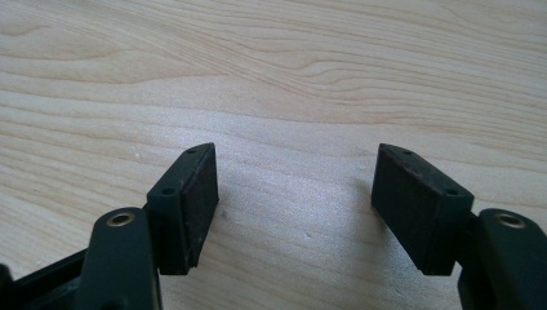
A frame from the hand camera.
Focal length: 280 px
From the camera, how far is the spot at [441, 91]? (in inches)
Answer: 5.4
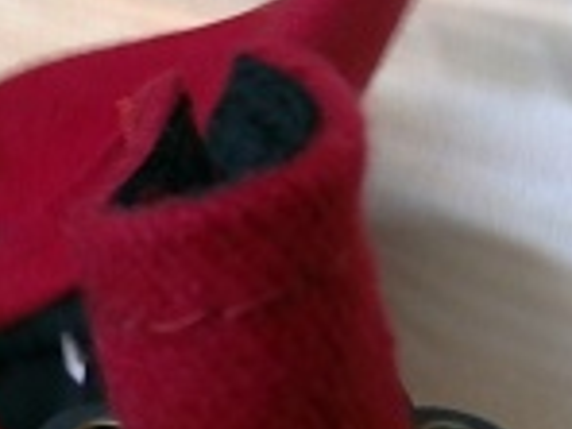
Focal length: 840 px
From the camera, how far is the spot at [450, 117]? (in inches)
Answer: 10.3
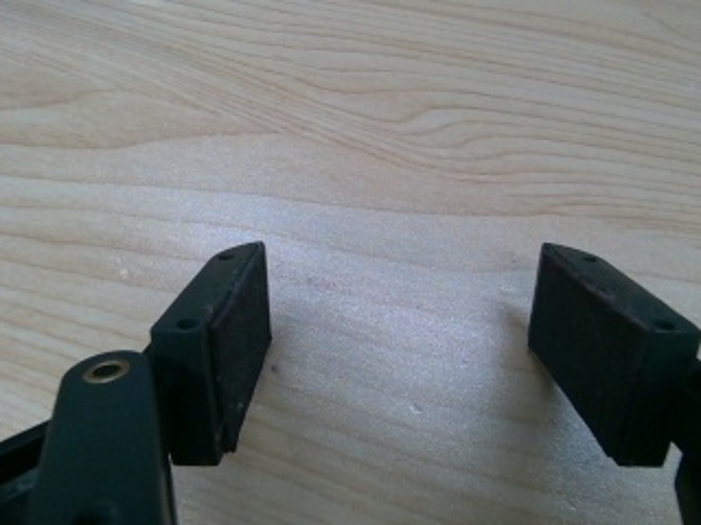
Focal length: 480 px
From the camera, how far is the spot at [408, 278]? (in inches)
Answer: 4.6
